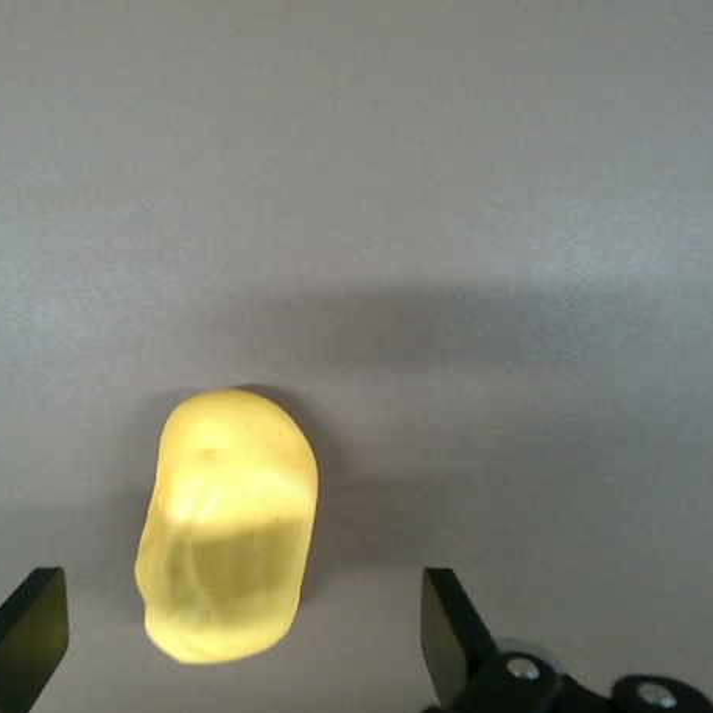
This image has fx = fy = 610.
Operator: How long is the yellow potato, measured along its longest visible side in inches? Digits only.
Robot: 3.4
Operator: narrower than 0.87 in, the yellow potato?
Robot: nope
